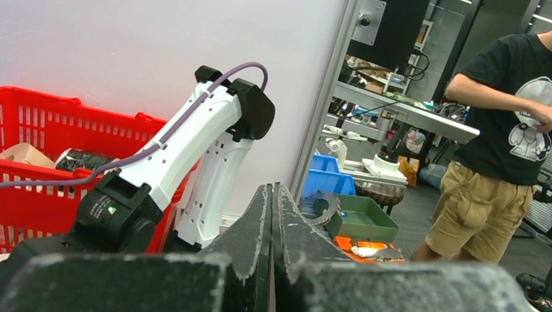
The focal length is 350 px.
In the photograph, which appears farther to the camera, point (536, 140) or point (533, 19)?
point (533, 19)

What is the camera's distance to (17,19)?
2.325 ft

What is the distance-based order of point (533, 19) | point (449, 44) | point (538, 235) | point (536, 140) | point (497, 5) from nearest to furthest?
point (536, 140) → point (538, 235) → point (533, 19) → point (497, 5) → point (449, 44)

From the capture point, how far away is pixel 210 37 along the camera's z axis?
78.5 centimetres

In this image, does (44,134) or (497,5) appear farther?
(497,5)

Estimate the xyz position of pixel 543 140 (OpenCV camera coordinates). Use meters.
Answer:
(0.982, -0.055, 1.273)

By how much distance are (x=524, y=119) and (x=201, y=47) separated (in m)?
1.175

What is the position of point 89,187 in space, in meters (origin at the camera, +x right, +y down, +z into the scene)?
(-0.283, 0.047, 0.533)

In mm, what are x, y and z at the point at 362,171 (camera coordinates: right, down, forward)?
(376, 65, 1523)

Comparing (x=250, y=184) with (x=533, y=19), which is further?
(x=533, y=19)

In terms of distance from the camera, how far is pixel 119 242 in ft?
1.222

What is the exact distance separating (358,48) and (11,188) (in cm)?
84.9

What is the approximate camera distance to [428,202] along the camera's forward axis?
360.9 cm

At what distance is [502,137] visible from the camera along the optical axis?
131.2 centimetres

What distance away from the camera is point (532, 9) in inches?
162.61

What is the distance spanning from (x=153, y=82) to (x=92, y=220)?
1.629ft

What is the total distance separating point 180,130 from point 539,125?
1.322 m

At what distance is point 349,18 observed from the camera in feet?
2.625

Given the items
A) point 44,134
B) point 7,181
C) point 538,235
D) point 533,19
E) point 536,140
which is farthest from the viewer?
point 533,19

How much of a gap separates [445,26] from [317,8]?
5349 mm

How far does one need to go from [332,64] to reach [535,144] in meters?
0.945

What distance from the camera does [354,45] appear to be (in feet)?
3.200

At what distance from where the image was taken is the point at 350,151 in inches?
61.49
